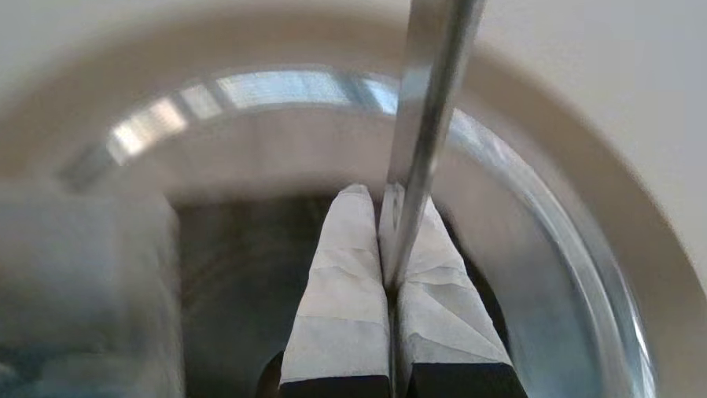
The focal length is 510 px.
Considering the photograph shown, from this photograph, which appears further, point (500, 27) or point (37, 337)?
point (500, 27)

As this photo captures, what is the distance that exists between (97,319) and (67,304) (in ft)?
0.039

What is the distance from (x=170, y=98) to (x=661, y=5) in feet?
0.780

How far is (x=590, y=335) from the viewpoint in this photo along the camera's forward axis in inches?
7.58

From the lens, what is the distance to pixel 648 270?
203mm

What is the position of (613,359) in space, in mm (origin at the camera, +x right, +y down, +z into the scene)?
(97, 60, 189)

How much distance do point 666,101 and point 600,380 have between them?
0.133 m

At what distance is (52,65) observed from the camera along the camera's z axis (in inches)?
8.46

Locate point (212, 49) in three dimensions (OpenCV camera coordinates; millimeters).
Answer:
(-61, -64, 223)

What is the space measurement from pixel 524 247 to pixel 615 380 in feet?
0.191

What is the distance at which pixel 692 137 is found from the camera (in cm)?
23.3

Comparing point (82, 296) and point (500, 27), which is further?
point (500, 27)

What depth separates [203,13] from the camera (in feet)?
0.756

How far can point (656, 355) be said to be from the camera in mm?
191

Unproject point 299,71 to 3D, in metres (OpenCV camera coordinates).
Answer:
(-0.024, -0.054, 0.223)

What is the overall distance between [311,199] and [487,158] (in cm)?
7.5

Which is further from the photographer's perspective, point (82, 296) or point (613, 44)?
point (613, 44)

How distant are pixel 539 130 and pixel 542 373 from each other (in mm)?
101

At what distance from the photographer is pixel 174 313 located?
0.181 meters

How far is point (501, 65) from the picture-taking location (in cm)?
23.4

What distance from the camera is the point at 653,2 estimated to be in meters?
0.260
